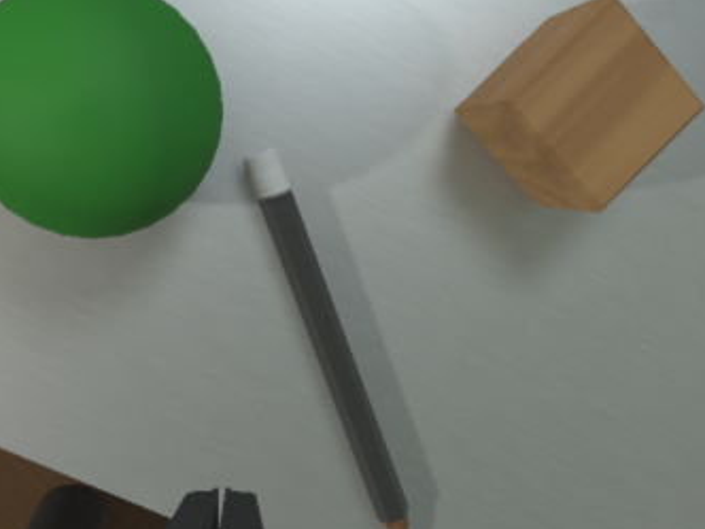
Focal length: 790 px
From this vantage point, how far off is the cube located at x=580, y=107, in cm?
21.9
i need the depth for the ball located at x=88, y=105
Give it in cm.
17.1
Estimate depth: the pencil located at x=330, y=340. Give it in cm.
24.6
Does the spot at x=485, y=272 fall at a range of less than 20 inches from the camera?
yes
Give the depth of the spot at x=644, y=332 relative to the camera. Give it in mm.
279
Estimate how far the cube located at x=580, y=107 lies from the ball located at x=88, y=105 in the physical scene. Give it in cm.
12.9
